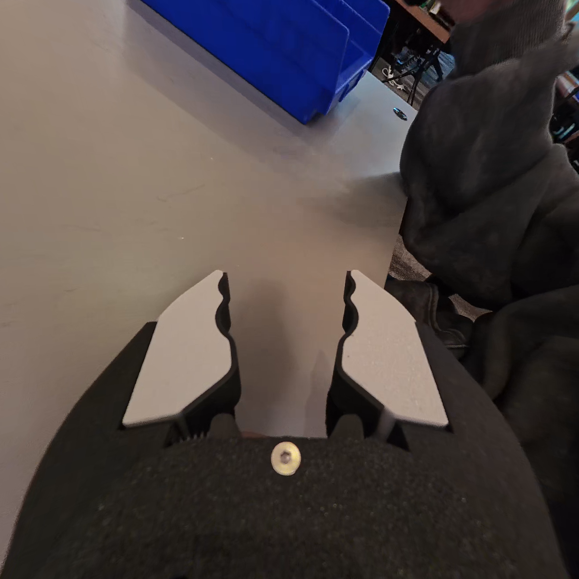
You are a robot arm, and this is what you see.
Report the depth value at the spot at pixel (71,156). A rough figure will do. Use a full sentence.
From the lens, the spot at pixel (71,156) is about 18cm away.
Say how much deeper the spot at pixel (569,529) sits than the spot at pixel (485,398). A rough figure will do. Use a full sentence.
From the viewpoint, the spot at pixel (569,529) is farther than the spot at pixel (485,398) by approximately 11cm.
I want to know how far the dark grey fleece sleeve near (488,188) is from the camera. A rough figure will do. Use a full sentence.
In this image, the depth of the dark grey fleece sleeve near (488,188) is roughly 28cm.
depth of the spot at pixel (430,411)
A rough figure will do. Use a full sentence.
The distance between the lens and the spot at pixel (430,411) is 6cm.
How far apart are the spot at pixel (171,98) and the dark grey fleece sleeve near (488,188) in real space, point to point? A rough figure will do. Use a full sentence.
The real-world distance between the spot at pixel (171,98) and the dark grey fleece sleeve near (488,188) is approximately 36cm.
